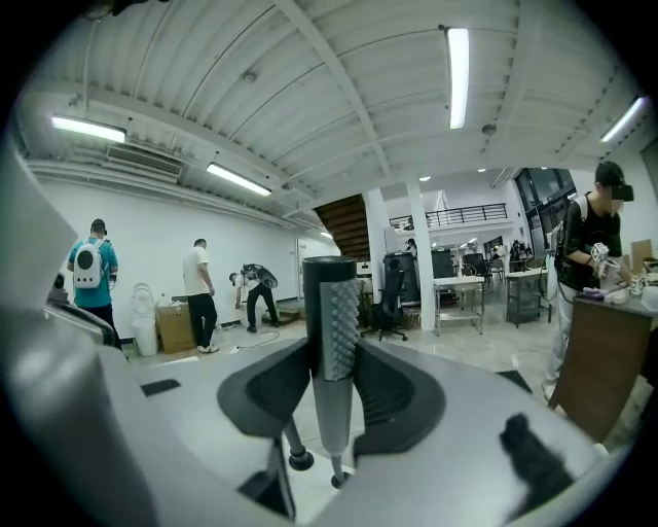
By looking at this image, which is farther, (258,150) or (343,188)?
(343,188)

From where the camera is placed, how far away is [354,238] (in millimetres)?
4557

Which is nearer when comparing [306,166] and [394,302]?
[394,302]

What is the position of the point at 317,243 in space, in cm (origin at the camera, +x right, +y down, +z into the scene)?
(-57.9, -79.0, 599.3)

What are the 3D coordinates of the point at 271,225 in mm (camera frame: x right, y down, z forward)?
(-1810, -1137, 4431)

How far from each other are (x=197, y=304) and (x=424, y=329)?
11.421 feet

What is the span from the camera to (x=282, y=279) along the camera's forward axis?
4.658 m

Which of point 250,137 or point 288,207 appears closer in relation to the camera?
point 250,137

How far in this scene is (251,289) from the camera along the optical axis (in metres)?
2.861

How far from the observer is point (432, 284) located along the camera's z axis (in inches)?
87.76

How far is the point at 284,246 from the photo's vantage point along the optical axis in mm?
4823

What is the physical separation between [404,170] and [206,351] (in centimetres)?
447.0

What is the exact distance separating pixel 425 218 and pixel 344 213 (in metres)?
2.127

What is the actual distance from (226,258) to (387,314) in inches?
138.23

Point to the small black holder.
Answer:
(299, 459)

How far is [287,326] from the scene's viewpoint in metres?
3.101

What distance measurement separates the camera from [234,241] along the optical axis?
11.163 ft

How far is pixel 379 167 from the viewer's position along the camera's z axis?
2.630m
